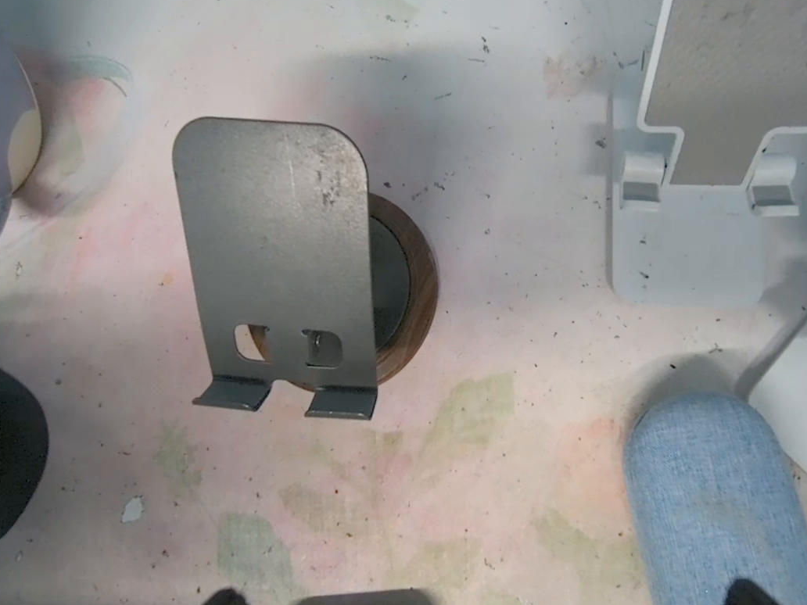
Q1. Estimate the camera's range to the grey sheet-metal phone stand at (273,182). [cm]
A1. 17.6 cm.

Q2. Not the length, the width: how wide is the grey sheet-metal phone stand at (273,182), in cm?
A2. 6.6 cm.

